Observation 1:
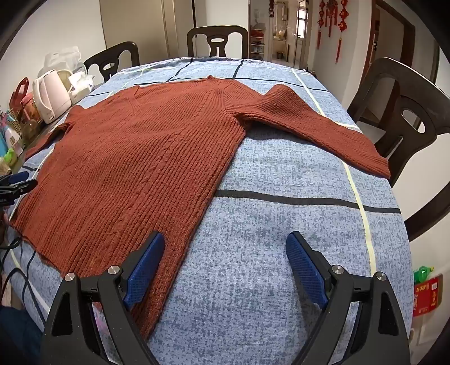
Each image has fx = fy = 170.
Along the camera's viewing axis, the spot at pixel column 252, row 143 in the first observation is 17.4 cm out.
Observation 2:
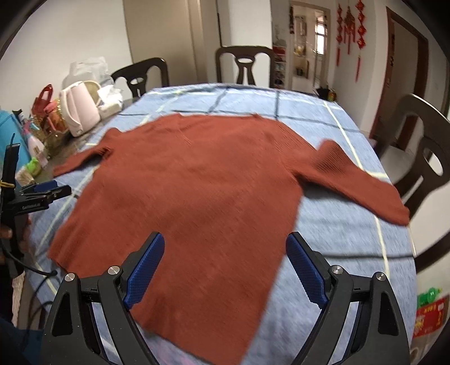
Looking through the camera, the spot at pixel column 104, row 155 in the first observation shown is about 16.1 cm away.
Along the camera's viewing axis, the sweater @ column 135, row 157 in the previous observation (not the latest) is 15.6 cm out.
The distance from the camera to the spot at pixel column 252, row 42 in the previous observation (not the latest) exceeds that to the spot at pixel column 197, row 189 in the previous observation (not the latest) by 200.6 cm.
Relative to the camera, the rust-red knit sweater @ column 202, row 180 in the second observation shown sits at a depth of 22.3 cm.
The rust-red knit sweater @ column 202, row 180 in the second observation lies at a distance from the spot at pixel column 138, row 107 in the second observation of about 45.0 cm.
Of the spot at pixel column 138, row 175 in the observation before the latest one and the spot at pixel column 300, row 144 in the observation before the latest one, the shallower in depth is the spot at pixel column 138, row 175 in the observation before the latest one.
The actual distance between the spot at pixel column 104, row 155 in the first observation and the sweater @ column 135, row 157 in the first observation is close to 4.9 cm.
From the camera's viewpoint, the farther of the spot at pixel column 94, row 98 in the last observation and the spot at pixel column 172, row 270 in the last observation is the spot at pixel column 94, row 98 in the last observation.
